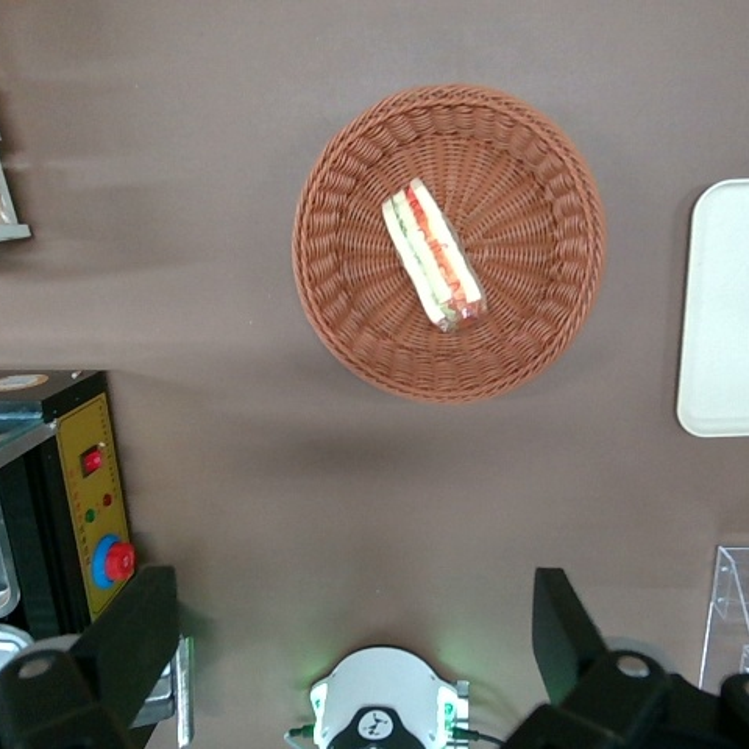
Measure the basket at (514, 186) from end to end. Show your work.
Real span: about 29.0 cm
Opposite edges: (448, 86), (448, 401)
Span in the image = 401 - 86 = 315 px
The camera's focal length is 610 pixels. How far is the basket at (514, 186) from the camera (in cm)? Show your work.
Distance from the camera = focal length * real span / span in the image = 610 * 29.0 / 315 = 56.2 cm
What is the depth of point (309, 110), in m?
0.590
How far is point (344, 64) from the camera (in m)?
0.577
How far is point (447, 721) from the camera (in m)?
0.734
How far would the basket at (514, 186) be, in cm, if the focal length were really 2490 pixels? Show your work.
Distance from the camera = focal length * real span / span in the image = 2490 * 29.0 / 315 = 229.2 cm
